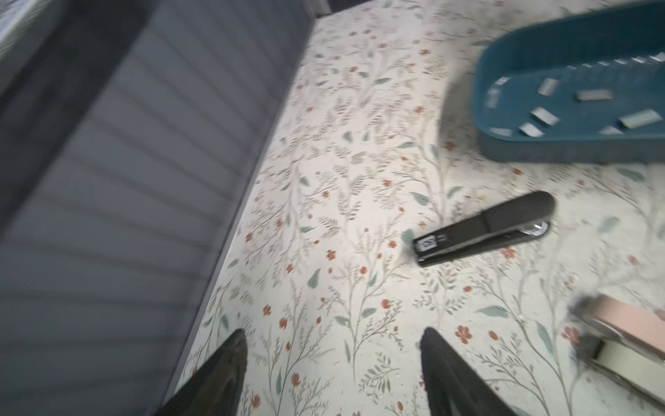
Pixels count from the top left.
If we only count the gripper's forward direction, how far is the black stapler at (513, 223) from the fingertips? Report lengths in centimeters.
~14 centimetres
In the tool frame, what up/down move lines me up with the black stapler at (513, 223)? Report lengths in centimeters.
3 centimetres down
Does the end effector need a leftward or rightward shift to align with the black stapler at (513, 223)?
right
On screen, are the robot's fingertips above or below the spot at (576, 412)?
above
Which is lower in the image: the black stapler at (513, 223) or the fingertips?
the fingertips
